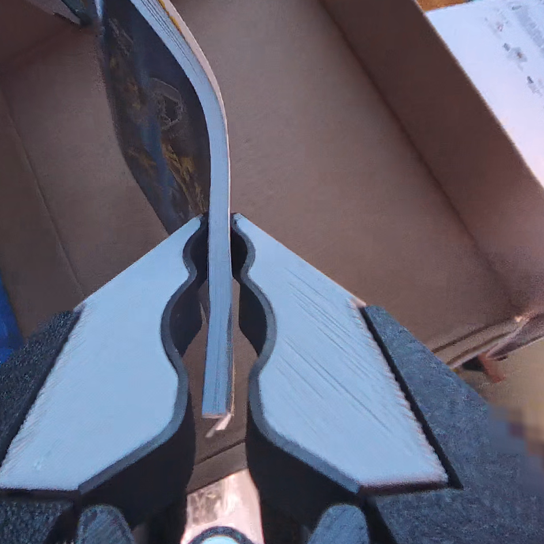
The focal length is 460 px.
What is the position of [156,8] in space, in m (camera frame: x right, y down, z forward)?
(-0.032, -0.072, 0.123)

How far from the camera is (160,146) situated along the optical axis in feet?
0.527

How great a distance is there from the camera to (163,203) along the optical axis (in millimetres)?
187

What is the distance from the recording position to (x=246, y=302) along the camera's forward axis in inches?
4.34

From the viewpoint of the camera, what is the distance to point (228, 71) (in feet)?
0.980

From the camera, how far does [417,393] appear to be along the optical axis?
0.081 metres

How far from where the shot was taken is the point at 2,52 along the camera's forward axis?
30.8cm

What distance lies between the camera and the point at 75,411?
0.234 ft

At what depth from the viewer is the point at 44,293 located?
0.287m

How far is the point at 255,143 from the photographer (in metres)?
0.289
